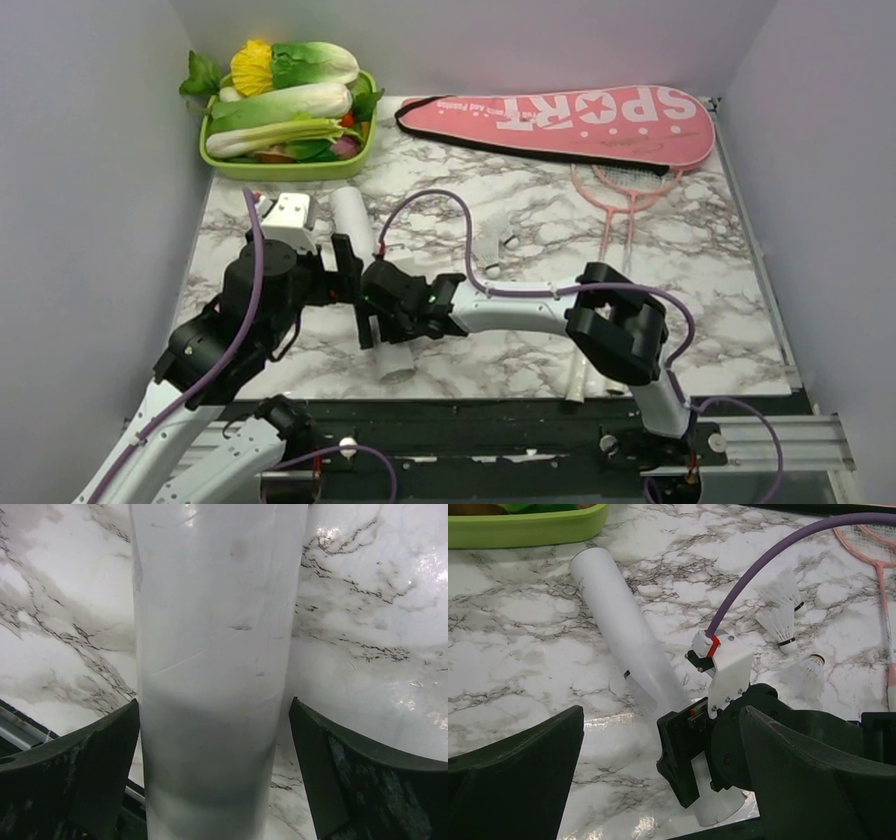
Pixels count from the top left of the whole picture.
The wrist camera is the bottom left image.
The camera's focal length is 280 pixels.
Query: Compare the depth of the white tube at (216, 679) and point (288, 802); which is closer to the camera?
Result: the white tube at (216, 679)
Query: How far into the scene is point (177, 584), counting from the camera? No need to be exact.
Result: 10 centimeters
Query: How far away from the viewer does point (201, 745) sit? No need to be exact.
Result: 12 centimeters
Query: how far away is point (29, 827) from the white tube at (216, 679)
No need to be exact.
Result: 7 centimeters
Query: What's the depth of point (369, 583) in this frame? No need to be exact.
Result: 12 centimeters
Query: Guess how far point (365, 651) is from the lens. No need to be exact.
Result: 13 centimeters
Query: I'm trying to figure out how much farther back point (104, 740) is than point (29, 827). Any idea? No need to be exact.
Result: 4 centimeters
